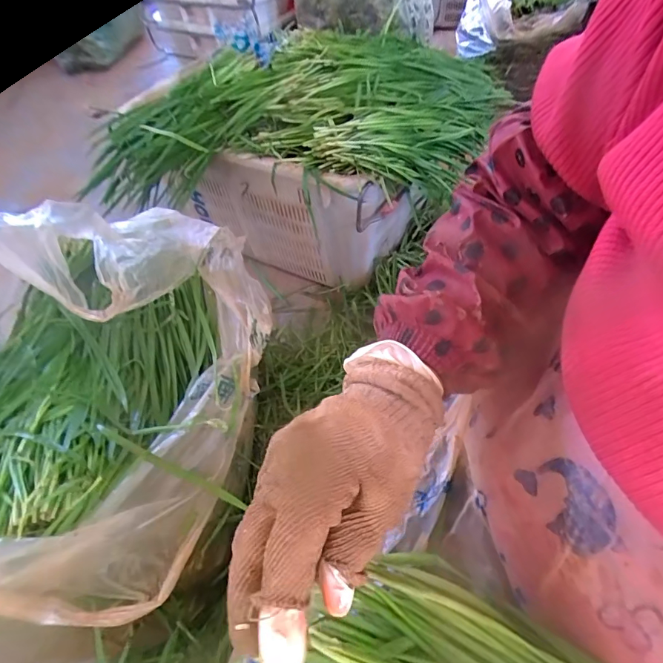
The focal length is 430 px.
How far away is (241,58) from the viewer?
2.678ft

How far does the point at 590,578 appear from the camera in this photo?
0.720ft

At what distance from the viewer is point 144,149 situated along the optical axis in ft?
2.628

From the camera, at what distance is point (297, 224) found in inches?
34.60

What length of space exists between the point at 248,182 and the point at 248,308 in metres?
0.445

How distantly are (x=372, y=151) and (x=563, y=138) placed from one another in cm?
52.6

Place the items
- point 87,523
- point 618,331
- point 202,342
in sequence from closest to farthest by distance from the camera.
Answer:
point 618,331
point 87,523
point 202,342

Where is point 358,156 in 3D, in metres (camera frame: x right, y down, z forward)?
(0.044, -0.285, 0.695)

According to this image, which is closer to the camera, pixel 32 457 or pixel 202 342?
pixel 32 457

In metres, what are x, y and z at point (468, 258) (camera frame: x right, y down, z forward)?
(0.089, -0.047, 0.277)

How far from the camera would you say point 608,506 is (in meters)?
0.220

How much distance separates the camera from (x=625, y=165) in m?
0.183

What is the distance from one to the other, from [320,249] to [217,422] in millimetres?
536

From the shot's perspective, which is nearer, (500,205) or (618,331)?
(618,331)

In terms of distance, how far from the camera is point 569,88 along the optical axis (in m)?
0.215

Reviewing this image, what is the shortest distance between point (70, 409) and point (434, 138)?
699mm

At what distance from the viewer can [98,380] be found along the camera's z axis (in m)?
0.528

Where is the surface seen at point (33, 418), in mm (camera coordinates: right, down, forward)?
(-322, 94, 462)

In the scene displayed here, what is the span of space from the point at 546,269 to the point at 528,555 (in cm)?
17.7

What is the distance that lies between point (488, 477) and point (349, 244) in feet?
2.158

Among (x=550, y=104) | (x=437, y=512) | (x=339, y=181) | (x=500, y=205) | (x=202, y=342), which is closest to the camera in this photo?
(x=550, y=104)

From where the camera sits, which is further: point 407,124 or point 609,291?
point 407,124

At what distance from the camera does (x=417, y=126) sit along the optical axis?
74.1cm
